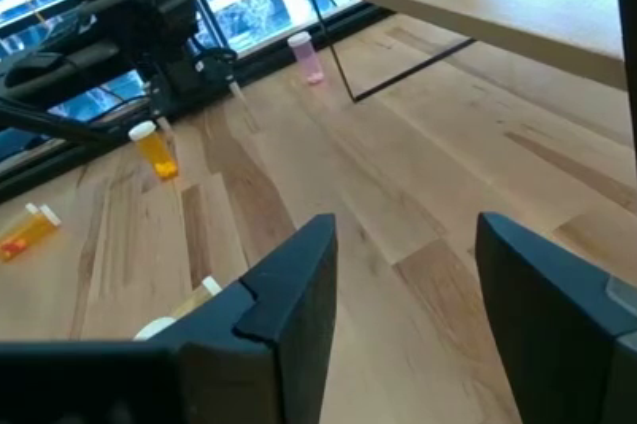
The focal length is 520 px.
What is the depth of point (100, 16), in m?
0.656
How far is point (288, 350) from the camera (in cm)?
6.3
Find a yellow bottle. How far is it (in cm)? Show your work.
Location: (145, 135)
Opposite edges: (138, 124), (169, 178)
Size in pixels = √((169 − 138)² + (178 − 124)²) = 62 px
Real size ≈ 6.6 cm
Distance from the camera = focal length × real size / size in pixels = 520 × 6.6 / 62 = 55.4 cm
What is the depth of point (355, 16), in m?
0.774
